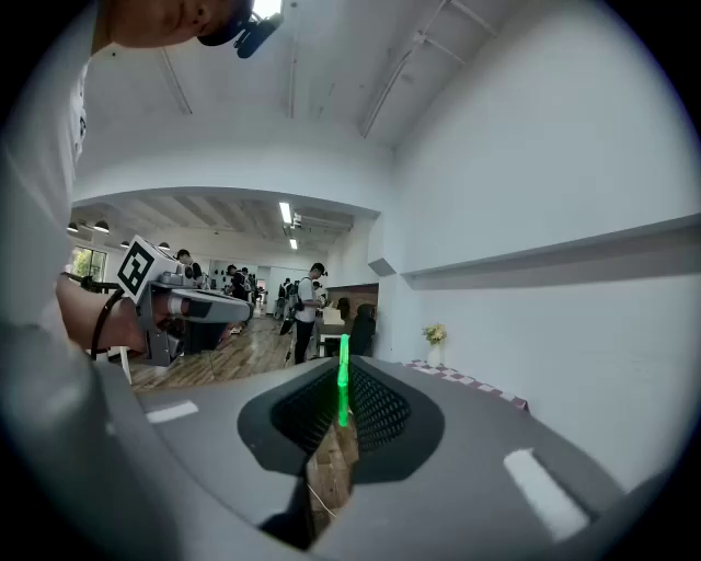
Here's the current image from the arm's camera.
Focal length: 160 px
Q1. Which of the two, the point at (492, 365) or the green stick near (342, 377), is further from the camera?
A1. the point at (492, 365)

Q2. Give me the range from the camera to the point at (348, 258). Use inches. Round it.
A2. 149 in

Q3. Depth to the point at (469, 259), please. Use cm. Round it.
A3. 84 cm

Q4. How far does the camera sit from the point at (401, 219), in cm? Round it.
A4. 162 cm

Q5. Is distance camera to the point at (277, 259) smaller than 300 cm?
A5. no

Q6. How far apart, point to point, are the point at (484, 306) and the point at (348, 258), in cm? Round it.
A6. 312 cm

